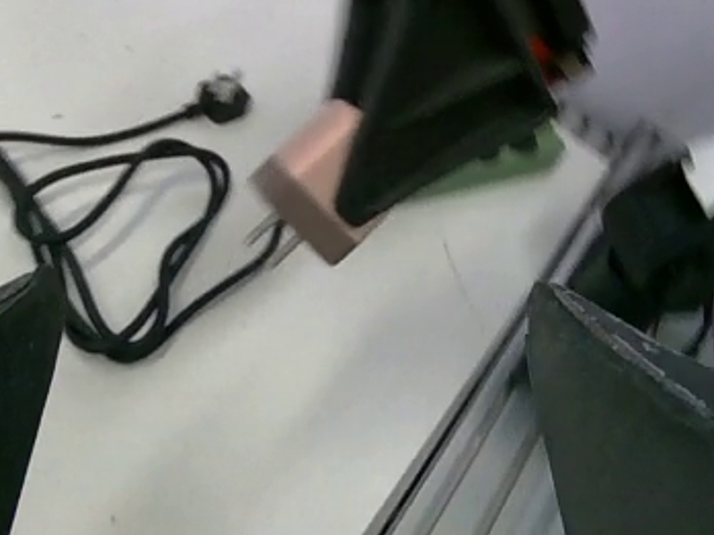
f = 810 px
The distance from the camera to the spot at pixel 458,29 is 25.3 centimetres.
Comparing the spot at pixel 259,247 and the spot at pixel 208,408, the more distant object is the spot at pixel 259,247.
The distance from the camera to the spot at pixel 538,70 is 25.6 centimetres.
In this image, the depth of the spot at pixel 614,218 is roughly 54.2 centimetres.
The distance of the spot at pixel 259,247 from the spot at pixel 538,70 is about 33.9 centimetres.
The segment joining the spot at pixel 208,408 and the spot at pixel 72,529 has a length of 10.1 centimetres.
